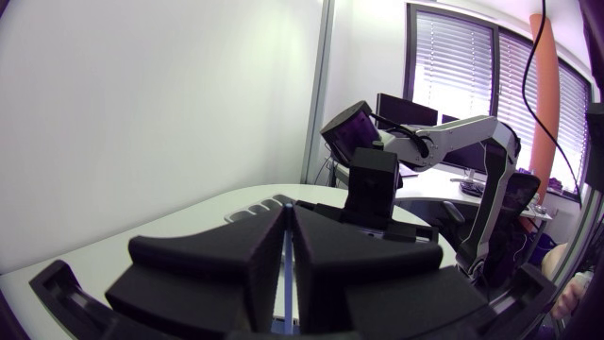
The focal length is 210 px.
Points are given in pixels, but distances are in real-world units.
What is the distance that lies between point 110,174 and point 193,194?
35.6 centimetres

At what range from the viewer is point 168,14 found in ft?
1.59

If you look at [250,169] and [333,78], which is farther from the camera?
[333,78]

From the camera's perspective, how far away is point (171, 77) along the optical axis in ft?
1.90

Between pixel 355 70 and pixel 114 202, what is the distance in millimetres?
2330

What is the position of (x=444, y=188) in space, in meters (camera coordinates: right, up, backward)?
(1.082, -0.244, -1.233)

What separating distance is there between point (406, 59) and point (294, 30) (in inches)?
60.93

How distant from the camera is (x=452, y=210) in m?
0.93

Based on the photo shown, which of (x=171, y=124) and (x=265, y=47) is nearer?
(x=171, y=124)

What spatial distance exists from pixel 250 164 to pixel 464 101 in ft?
7.89

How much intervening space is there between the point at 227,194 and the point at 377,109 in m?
1.00

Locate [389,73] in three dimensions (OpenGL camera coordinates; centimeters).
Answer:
(103.6, 87.1, -202.6)

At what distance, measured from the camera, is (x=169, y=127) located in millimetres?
622

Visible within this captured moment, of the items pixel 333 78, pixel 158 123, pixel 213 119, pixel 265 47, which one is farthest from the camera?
pixel 333 78

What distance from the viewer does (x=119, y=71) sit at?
1.353ft

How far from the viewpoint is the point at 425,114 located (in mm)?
1384

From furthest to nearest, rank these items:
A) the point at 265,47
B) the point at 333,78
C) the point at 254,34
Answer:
the point at 333,78
the point at 265,47
the point at 254,34

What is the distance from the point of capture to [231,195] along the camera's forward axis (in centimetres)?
88.6

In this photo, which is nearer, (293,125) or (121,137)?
(121,137)

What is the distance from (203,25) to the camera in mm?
618

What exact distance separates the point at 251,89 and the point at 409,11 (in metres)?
2.25

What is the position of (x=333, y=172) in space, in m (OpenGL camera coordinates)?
(0.307, -0.139, -1.599)

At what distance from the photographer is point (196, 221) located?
0.65m
